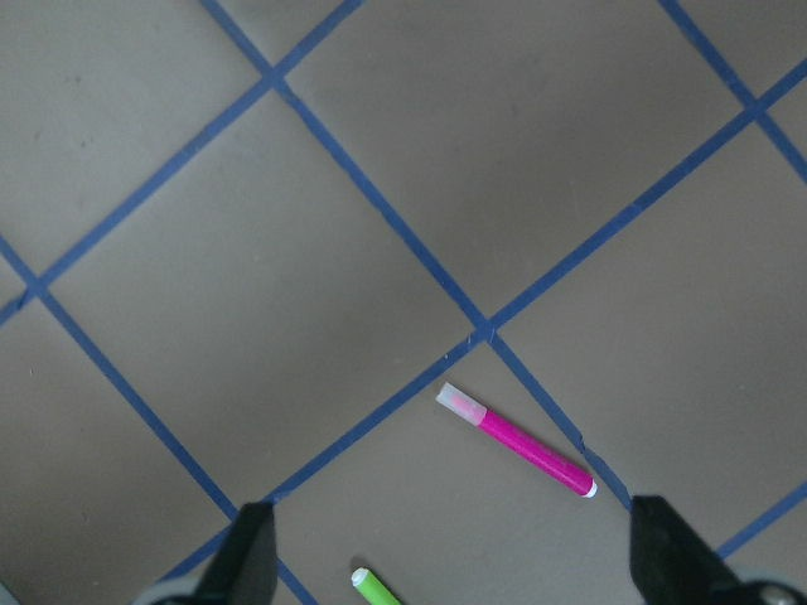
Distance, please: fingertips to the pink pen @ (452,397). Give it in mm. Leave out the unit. 266
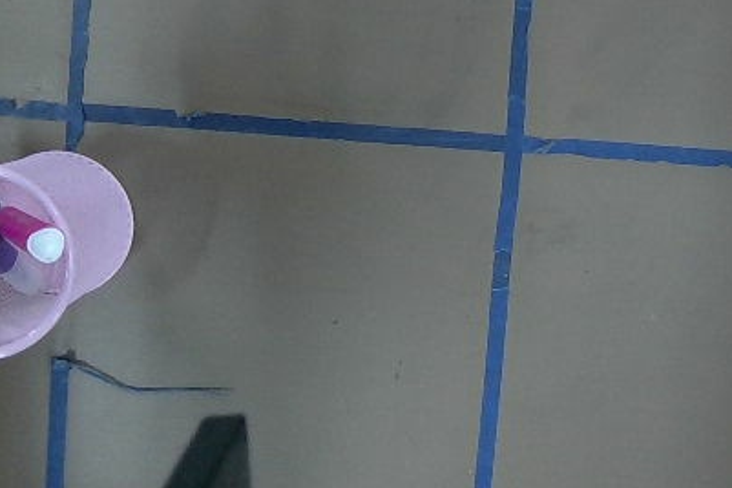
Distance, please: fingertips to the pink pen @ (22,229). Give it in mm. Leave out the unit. 305
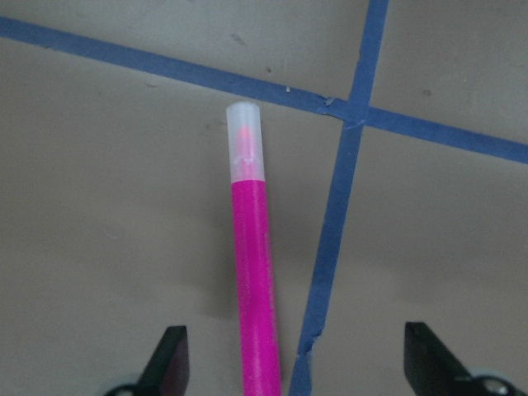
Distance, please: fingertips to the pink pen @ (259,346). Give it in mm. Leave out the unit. 15
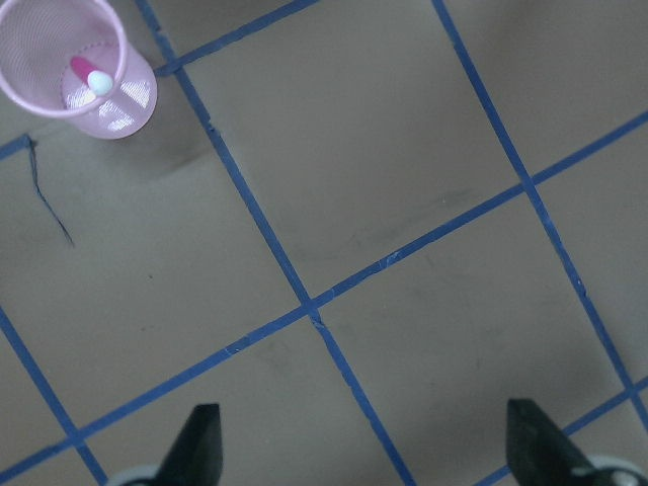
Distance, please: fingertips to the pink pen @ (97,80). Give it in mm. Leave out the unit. 262
